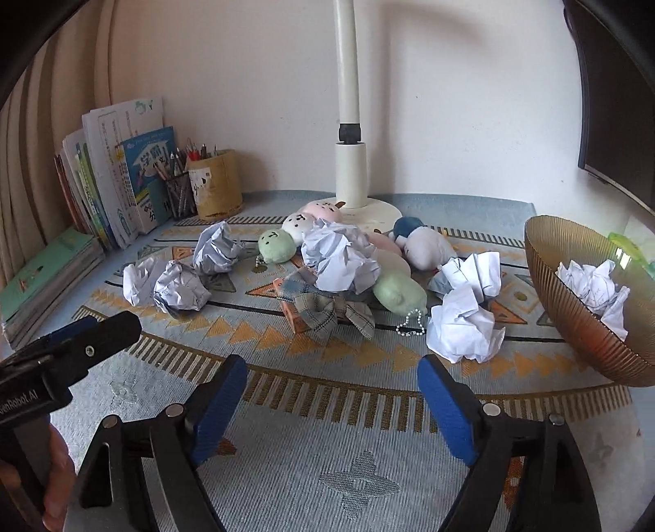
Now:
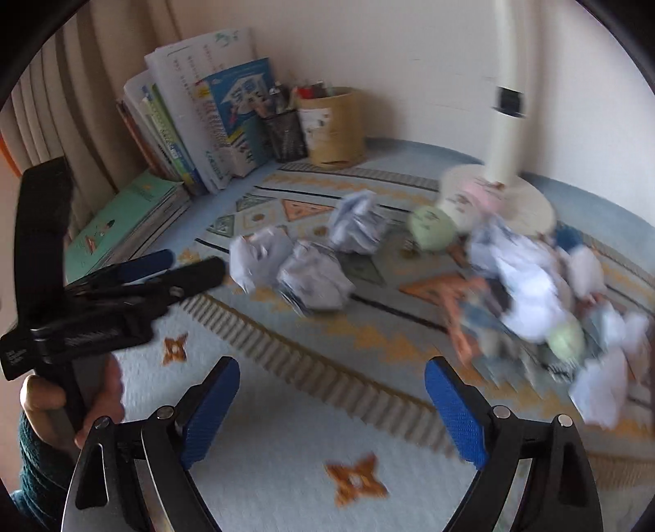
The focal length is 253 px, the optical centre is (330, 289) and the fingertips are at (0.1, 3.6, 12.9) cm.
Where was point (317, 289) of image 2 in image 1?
[178, 293]
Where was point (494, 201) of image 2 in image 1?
[327, 213]
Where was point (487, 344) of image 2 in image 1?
[299, 304]
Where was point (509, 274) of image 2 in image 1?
[312, 248]
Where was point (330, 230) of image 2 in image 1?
[195, 255]
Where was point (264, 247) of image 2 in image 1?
[146, 269]
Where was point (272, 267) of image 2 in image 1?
[151, 284]
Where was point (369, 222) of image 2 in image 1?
[224, 246]
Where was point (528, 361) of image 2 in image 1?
[358, 319]
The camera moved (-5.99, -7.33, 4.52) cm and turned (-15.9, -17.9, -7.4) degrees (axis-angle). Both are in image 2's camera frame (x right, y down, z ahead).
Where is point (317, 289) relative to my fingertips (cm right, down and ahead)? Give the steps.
Match in image 1: (178, 293)
Lens distortion: noticeable, but triangulation still works here
Corrected for the turn = (178, 293) rotated by (15.9, 17.9, 7.4) degrees = (272, 211)
Disparity in y = 211 - 289 = -78 px
Pixels from centre = 211 - 289 = -78 px
Depth = (focal length · move down - pixels from centre · move ahead) / disparity = (253 · (-7.33) - (-78) · 4.52) / (-78) = (-1854.49 - (-352.56)) / (-78) = -1501.93 / (-78) = 19.3 cm
Right of the camera = (x - centre x) · depth / focal length = (317 - 330) · 19.3 / 253 = -1.0 cm
Down from the camera = (y - centre y) · depth / focal length = (289 - 289) · 19.3 / 253 = 0.0 cm
Offset = (right, down, depth) - fingertips = (-1.0, 0.0, 19.3) - (0.1, 3.6, 12.9) = (-1.1, -3.6, 6.4) cm
Between the fingers? no
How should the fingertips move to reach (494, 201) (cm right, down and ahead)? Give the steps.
Match in image 1: (327, 213)
Lens distortion: too large to triangulate
Depth by eye ≈ 19.8 cm
Right of the camera ≈ 16.1 cm
Down from the camera ≈ -8.6 cm
Offset = (right, down, depth) - fingertips = (16.1, -8.6, 19.8) - (0.1, 3.6, 12.9) = (16.0, -12.2, 6.9) cm
Between the fingers? no
